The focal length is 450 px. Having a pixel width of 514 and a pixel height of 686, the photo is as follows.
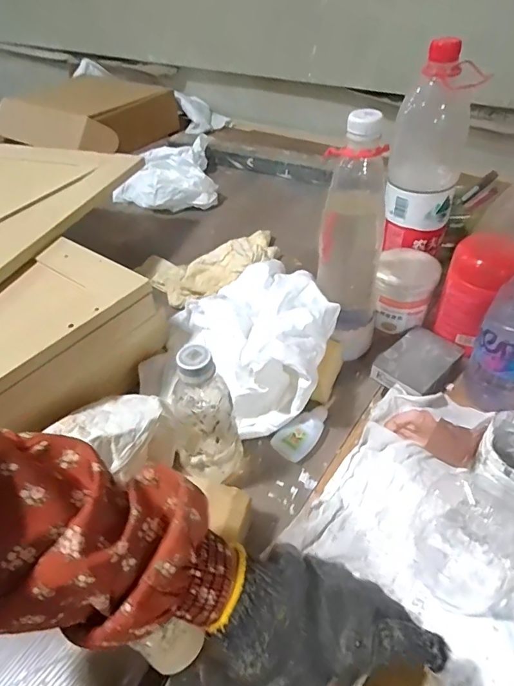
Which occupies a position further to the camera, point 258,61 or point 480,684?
point 258,61

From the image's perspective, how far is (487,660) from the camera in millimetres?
347

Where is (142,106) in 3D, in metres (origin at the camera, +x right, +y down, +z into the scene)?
(-0.265, -0.544, 1.043)

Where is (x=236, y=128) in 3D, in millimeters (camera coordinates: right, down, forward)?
(-55, -560, 1184)

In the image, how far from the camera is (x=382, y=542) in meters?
0.415

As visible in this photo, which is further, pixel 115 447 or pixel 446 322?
pixel 446 322

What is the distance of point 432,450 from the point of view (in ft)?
1.549

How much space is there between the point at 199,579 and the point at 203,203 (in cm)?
72.5

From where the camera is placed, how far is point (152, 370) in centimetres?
55.6

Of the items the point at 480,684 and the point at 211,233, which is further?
the point at 211,233

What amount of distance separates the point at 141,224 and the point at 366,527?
0.658 m

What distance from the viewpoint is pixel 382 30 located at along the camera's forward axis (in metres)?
0.978

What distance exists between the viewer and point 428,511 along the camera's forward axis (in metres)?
0.421

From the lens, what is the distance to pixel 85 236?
0.771 m

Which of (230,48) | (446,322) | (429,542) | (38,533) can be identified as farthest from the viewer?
(230,48)

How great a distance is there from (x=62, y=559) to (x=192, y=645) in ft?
0.585

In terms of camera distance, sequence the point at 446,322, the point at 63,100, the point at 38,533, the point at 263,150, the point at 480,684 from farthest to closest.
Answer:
the point at 63,100 → the point at 263,150 → the point at 446,322 → the point at 480,684 → the point at 38,533

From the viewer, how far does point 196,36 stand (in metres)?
1.614

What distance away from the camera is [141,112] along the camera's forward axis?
1.045 metres

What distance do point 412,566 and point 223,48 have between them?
186.0 centimetres

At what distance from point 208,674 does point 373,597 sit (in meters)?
0.141

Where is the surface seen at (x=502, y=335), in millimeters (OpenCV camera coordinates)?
(242, -7, 446)

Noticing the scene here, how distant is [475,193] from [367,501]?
50.0 centimetres
